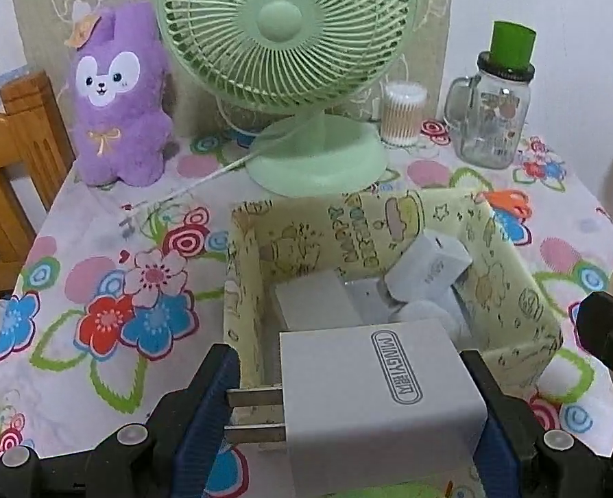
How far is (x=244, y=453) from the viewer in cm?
26.8

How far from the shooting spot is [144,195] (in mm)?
482

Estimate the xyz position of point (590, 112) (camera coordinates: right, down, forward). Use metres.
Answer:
(0.515, -0.251, 0.616)

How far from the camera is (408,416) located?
8.3 cm

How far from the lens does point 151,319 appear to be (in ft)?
1.159

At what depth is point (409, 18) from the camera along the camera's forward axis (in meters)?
0.304

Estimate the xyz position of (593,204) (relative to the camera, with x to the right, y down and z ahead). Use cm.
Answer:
(36.8, -5.8, 45.0)

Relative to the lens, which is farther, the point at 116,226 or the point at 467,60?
the point at 467,60

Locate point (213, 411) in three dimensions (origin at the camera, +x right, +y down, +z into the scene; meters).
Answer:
(-0.022, 0.038, 0.093)

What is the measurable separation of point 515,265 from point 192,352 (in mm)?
256

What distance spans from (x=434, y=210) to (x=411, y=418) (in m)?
0.259

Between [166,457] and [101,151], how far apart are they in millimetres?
470

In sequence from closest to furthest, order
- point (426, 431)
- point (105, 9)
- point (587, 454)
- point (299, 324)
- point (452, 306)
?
point (587, 454), point (426, 431), point (299, 324), point (452, 306), point (105, 9)

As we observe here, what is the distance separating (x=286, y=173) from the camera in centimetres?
47.6

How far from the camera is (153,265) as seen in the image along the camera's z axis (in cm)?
39.9

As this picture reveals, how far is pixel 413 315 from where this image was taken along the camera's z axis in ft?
1.028

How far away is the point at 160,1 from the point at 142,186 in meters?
0.250

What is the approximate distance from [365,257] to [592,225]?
305 mm

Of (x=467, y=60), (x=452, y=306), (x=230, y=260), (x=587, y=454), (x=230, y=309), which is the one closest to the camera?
(x=587, y=454)

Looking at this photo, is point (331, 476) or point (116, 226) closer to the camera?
point (331, 476)

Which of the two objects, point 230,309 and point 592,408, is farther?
point 592,408

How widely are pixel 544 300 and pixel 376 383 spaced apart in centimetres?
19.4

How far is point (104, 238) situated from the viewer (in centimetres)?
42.9
